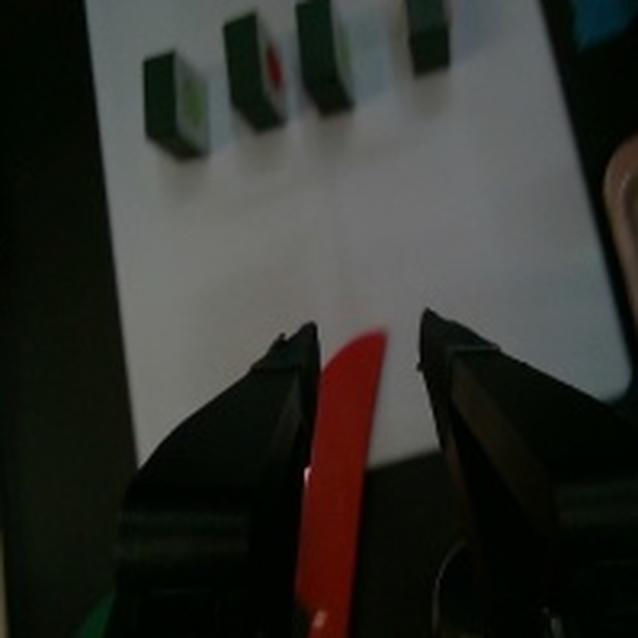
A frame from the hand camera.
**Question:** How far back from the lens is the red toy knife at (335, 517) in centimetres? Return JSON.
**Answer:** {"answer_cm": 27.1}

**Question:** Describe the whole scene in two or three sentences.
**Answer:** The view is dim and blurry, looking past two black gripper fingers at a white board on a dark surface. A red blade-like object lies between the fingers, and four dark green blocks stand in a row near the far end of the board. Part of a pinkish object shows at the right edge.

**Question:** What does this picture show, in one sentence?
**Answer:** A dark gripper is positioned around a red knife-shaped object, with a white board and four small dark green blocks beyond it.

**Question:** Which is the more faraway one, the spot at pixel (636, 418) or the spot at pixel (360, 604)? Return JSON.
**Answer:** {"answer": "spot at pixel (360, 604)"}

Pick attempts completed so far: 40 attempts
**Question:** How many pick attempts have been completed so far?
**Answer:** 40 attempts

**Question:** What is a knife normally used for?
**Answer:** Cutting or slicing things

